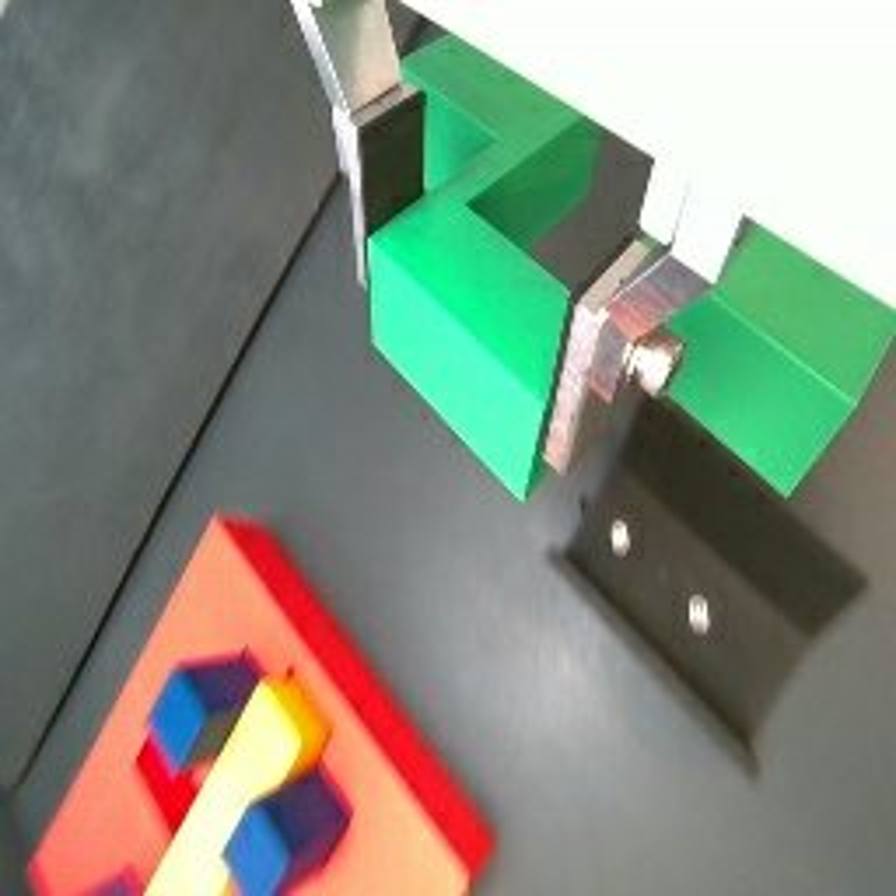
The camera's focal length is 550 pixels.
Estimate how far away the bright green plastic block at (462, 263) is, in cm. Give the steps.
True span ≈ 5.4 cm
Edges: (369, 247), (558, 280)
Span in pixels = √((558 - 369)² + (280 - 247)²) = 192 px
Depth = focal length · true span / span in pixels = 550 · 5.4 / 192 = 15.5 cm
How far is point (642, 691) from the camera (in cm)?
30.7
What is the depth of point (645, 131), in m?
0.072
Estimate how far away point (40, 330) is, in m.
0.391
